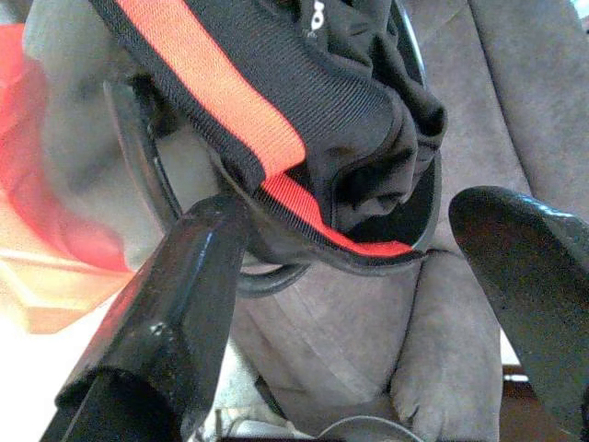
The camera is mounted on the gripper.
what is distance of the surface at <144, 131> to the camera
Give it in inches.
5 inches
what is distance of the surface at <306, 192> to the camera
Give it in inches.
5 inches
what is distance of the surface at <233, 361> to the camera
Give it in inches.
30 inches
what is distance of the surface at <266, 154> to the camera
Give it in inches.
4 inches
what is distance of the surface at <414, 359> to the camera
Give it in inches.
28 inches
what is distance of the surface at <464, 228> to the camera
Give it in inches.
4 inches
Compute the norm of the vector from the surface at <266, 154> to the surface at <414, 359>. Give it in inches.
28 inches
